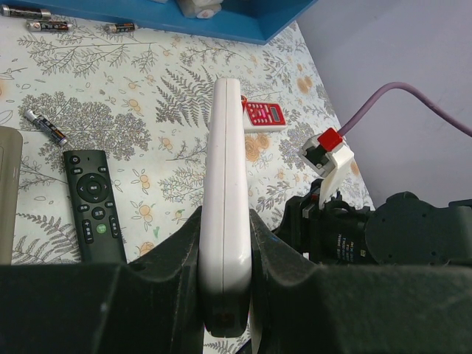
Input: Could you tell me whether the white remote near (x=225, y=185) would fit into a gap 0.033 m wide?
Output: Yep.
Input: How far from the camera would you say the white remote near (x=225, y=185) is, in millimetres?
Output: I'd estimate 106 mm.
